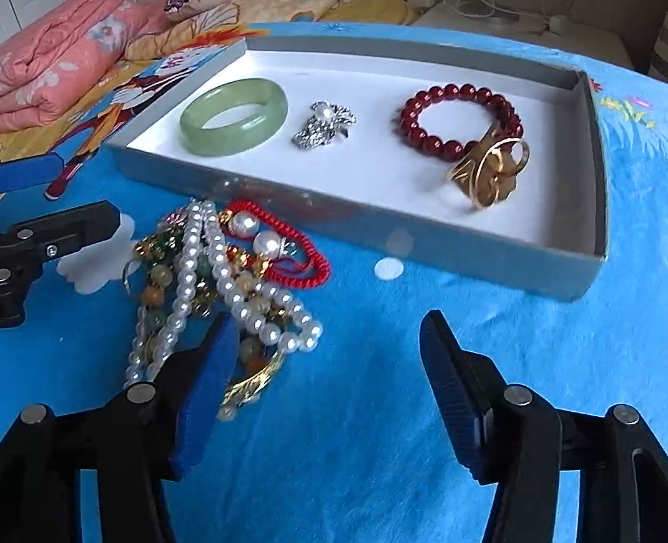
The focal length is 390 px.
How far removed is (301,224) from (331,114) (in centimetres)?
9.0

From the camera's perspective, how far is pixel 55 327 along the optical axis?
6.93 inches

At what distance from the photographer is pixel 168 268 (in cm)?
16.3

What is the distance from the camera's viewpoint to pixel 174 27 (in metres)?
0.816

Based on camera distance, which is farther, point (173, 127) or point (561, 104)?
point (173, 127)

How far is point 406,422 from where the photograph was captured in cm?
13.1

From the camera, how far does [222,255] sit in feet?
0.524

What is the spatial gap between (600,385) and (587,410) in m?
0.012

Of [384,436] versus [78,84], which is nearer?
[384,436]

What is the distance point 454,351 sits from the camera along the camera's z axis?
0.093 m

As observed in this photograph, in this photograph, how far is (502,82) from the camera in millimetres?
233

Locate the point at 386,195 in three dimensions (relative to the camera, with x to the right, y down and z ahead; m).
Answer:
(0.027, -0.039, 0.195)

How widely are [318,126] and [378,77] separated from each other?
0.283 ft

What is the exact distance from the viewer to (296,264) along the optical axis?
17.5cm

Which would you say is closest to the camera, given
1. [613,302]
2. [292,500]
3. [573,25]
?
[292,500]

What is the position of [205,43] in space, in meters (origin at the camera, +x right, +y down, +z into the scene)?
(-0.163, -0.281, 0.400)

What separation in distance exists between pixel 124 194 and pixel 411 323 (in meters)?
0.207
